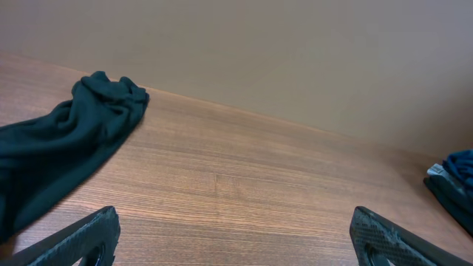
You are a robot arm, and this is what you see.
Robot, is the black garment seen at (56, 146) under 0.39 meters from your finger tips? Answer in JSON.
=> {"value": true}
